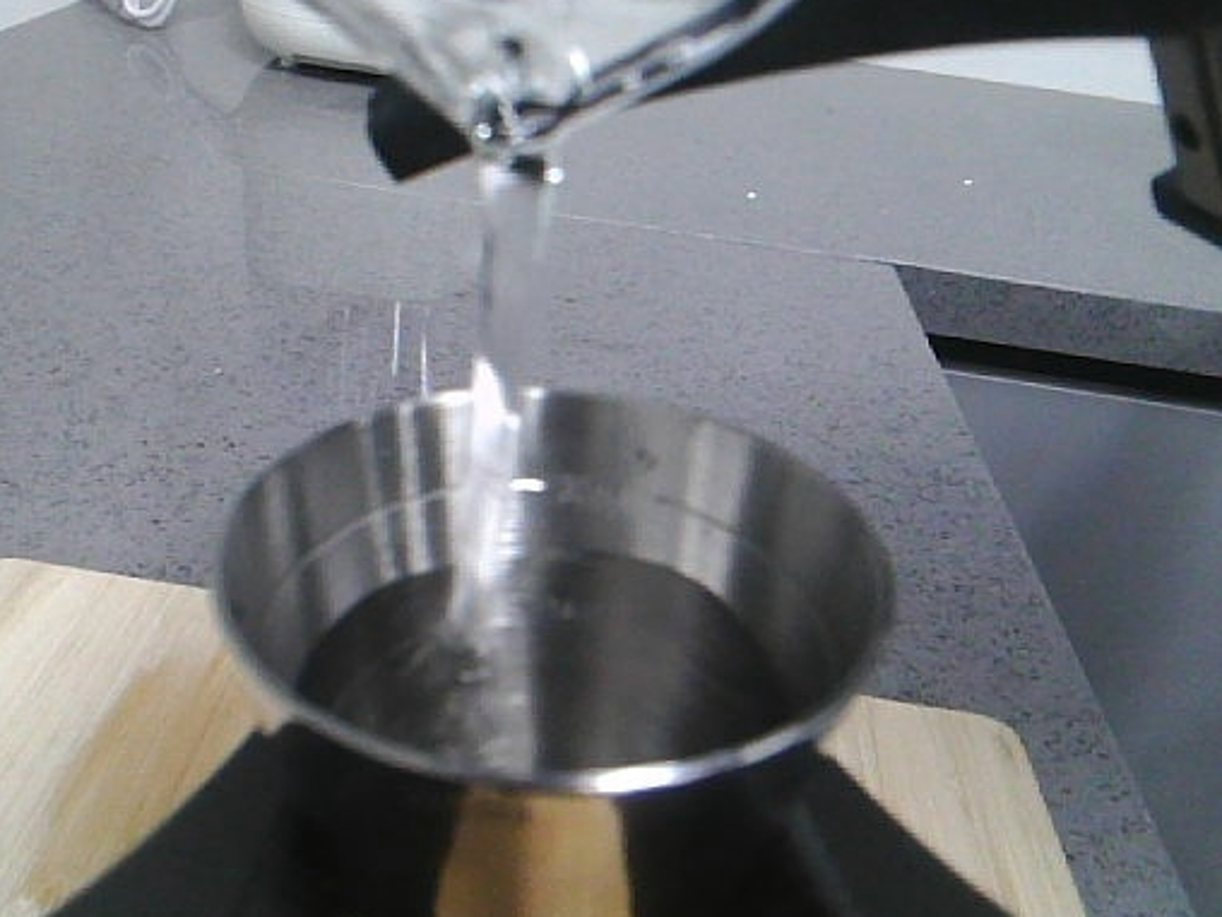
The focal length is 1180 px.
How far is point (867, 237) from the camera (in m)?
0.731
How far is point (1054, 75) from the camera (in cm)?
123.5
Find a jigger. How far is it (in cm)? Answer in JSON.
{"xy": [544, 788], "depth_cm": 7.4}
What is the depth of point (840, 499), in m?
0.095
